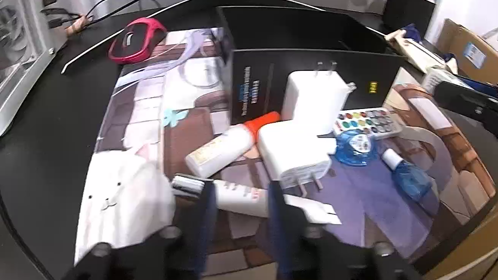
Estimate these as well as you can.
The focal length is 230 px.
gripper aperture needed for the white charger at (295, 158)?
Options: 0.045 meters | 0.087 meters
Answer: 0.045 meters
When you look at this photo, can you tell me which of the two, the red mouse or the white charger at (295, 158), is positioned farther away from the camera that took it?
Options: the red mouse | the white charger
Answer: the red mouse
how far is the white charger at (295, 158) from the red mouse at (133, 46) in real life
Options: 0.930 meters | 0.125 meters | 0.477 meters | 0.245 meters
Answer: 0.245 meters
What depth does the camera see the orange cap at?
Options: 0.339 meters | 0.187 meters
Answer: 0.187 meters
